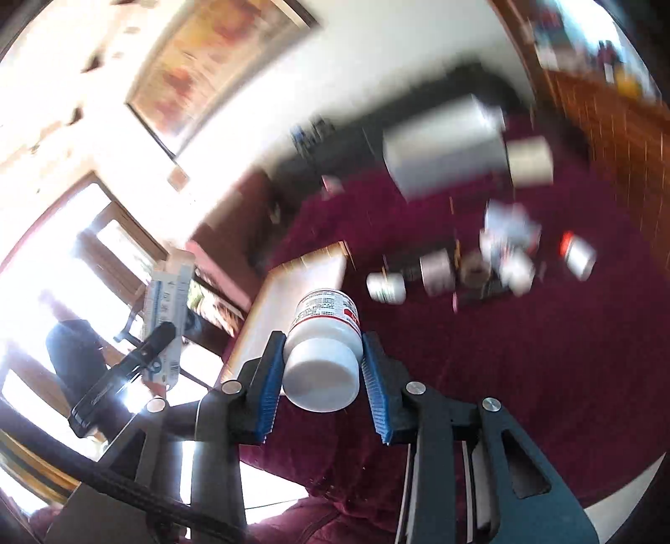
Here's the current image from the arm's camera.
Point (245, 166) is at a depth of 2.08 meters.
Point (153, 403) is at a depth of 0.07 meters.
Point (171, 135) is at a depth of 1.94 meters.
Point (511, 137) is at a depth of 0.52 meters.
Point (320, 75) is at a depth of 1.41 meters.
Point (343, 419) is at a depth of 0.33 meters.
